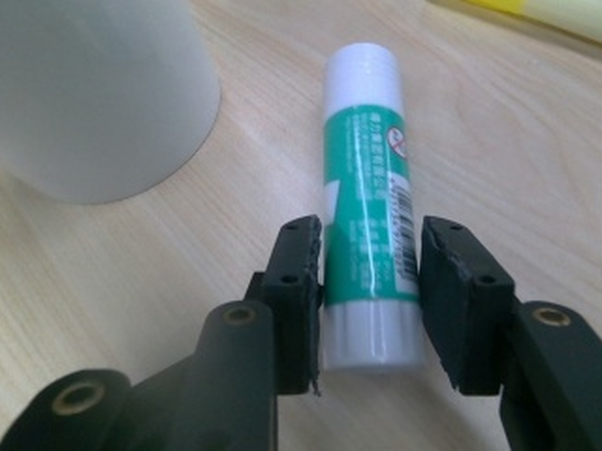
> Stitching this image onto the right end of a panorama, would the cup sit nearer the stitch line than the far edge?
yes
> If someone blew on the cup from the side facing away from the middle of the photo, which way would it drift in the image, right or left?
right
